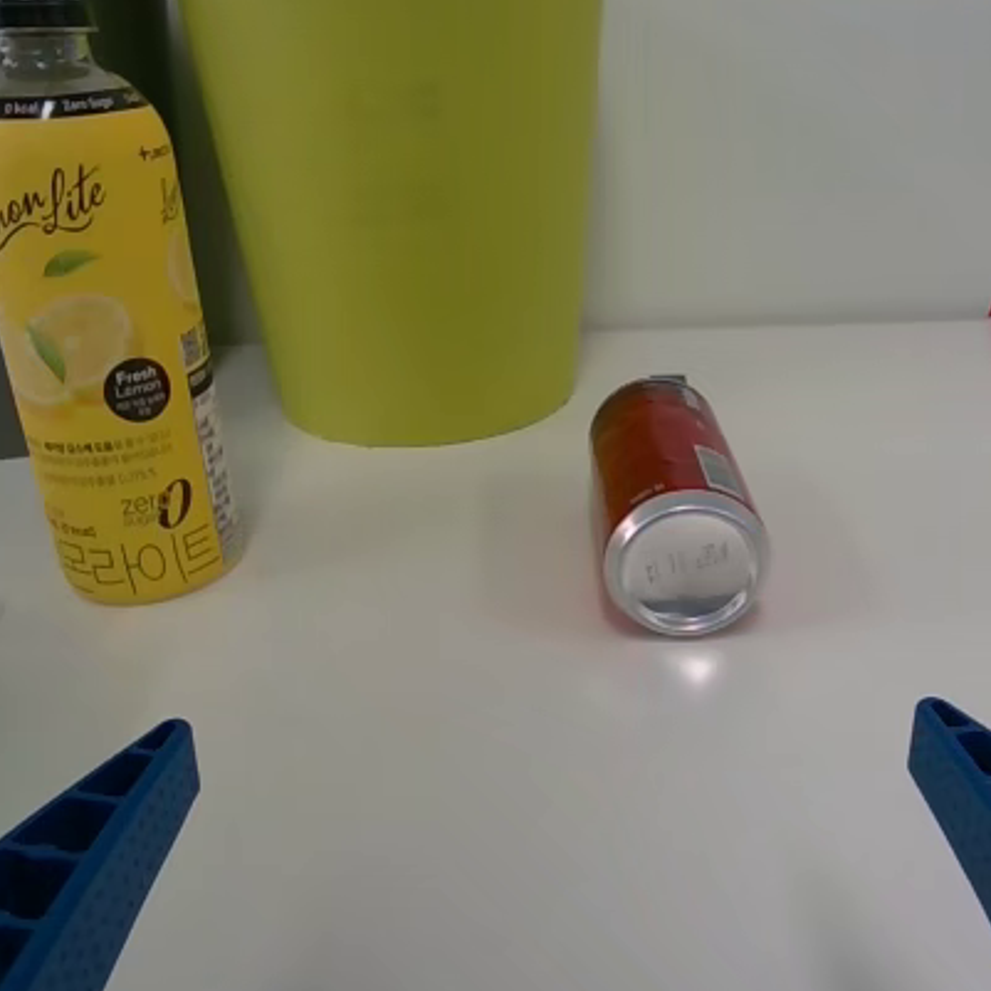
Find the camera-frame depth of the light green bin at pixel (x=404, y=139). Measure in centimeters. ~39.1 cm
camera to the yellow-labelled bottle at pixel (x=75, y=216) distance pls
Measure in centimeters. ~28.3 cm
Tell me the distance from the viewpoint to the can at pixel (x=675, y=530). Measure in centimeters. ~29.4 cm
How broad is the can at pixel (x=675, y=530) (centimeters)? ~5.0 cm
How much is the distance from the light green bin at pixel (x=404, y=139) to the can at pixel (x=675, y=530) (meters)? ~0.204 m
